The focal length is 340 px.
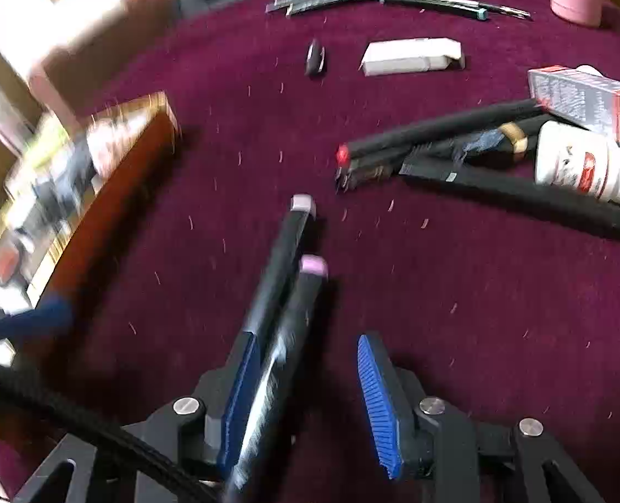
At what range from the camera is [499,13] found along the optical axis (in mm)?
284

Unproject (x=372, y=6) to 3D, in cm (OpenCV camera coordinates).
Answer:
(8.7, -33.6, 37.0)

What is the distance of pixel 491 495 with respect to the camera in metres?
0.096

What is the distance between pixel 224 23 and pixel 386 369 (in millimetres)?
661

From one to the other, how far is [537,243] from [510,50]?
0.726 ft

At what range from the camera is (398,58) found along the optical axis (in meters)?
0.244

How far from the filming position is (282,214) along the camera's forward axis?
0.686ft

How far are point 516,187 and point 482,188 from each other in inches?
0.75

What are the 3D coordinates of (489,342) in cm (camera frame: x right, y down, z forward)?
(7.9, 4.0, 13.1)

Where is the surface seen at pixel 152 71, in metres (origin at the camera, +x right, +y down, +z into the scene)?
(-0.282, -0.328, 0.503)

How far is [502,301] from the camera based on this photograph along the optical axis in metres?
0.138

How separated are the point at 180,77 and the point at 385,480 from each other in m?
0.512

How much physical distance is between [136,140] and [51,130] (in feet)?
8.027

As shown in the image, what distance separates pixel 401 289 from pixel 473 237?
4.8 centimetres

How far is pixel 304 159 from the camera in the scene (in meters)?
0.230

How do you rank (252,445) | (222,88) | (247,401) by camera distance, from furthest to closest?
1. (222,88)
2. (252,445)
3. (247,401)

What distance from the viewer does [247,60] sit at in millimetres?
370

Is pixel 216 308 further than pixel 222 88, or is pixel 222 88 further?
pixel 222 88

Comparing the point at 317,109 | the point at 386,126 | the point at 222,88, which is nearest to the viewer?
the point at 386,126

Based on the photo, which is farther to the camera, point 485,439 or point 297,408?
point 297,408

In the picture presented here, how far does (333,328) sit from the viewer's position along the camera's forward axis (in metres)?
0.160

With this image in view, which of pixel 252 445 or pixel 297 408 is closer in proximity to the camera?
pixel 252 445

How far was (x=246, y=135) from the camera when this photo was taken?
0.271 m
